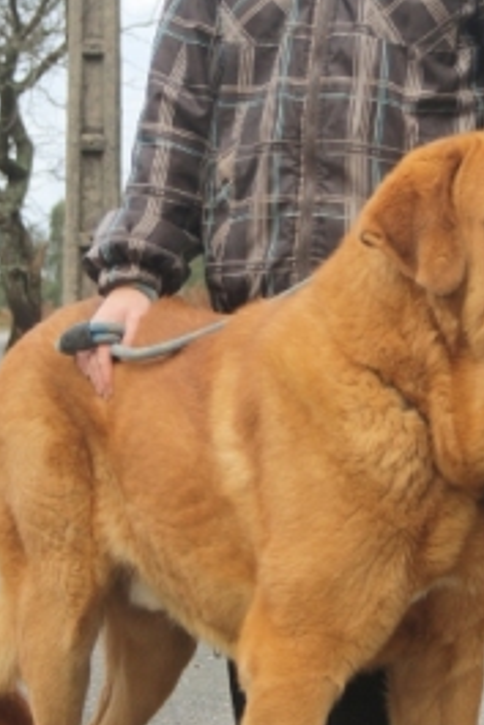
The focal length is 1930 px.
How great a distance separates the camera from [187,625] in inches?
166

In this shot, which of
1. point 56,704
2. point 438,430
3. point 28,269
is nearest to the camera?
point 438,430

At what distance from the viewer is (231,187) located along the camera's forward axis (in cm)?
442

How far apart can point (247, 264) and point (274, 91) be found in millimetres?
398

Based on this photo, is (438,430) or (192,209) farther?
(192,209)

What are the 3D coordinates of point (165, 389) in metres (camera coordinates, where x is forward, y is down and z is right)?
(4.19, 0.06, -0.17)

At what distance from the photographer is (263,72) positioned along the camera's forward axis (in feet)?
14.4

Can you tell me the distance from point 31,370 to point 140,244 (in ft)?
1.28

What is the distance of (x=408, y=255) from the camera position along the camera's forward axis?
363 centimetres

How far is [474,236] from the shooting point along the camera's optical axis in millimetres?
3604

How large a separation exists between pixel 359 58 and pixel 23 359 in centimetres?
108

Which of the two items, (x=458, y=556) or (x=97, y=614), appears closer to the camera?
(x=458, y=556)

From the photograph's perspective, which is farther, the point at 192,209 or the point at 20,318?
the point at 20,318

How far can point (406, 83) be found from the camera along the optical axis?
4.19 meters

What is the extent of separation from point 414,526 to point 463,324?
1.30 feet

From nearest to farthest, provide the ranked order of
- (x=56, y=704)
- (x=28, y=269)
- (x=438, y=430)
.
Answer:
(x=438, y=430), (x=56, y=704), (x=28, y=269)

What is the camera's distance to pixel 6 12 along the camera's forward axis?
79.1ft

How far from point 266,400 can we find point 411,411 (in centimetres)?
32

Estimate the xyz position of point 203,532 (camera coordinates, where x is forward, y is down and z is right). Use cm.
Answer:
(402, 35, -8)

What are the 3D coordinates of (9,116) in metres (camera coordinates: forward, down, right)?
(24.49, -3.13, -2.95)

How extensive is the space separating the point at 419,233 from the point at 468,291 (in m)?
0.14

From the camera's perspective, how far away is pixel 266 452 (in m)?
3.80

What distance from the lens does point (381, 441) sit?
3656mm
